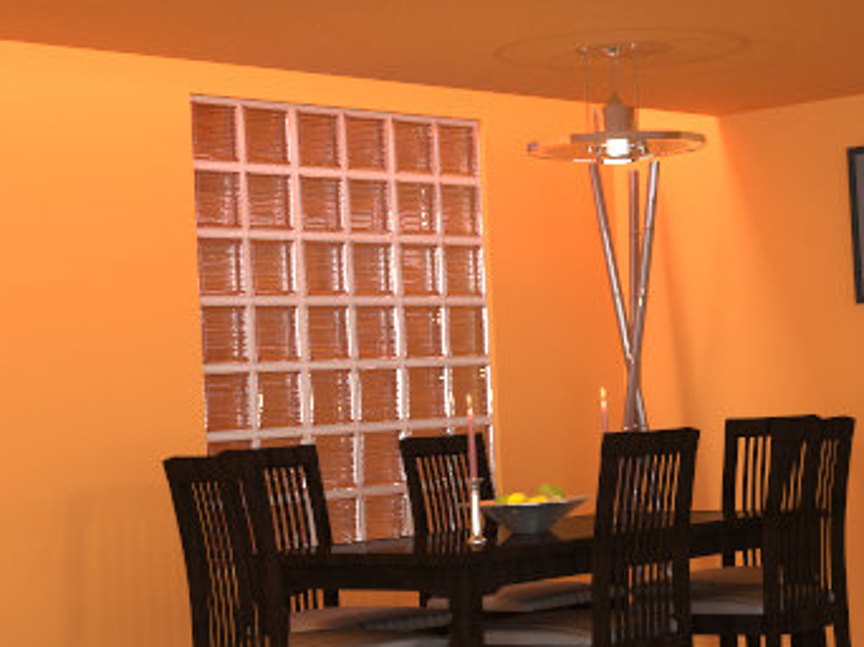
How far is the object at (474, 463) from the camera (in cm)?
485.5
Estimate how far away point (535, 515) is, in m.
5.07
